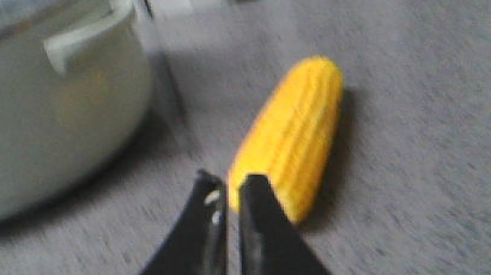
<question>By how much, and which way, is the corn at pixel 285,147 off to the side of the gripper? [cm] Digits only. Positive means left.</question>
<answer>-3.6</answer>
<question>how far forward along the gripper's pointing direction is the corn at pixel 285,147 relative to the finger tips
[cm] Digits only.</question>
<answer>20.0</answer>
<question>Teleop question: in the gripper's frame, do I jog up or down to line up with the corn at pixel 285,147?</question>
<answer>down</answer>
